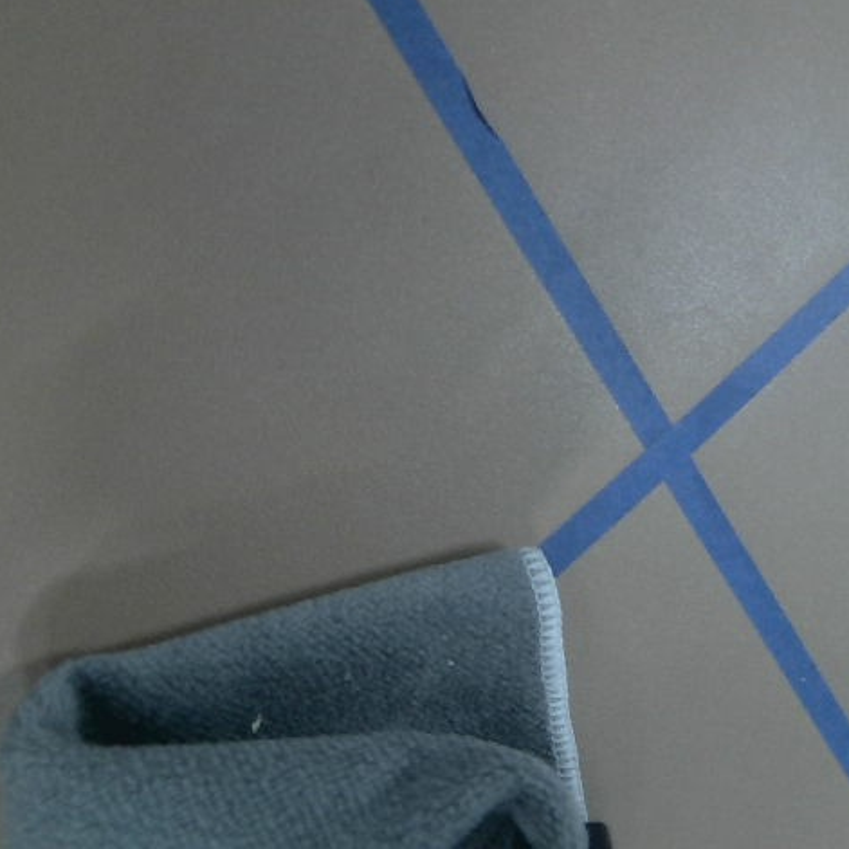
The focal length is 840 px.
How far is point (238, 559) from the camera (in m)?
0.175
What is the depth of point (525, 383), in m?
0.199
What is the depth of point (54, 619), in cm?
16.3
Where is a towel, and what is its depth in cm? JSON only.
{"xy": [388, 712], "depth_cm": 18.3}
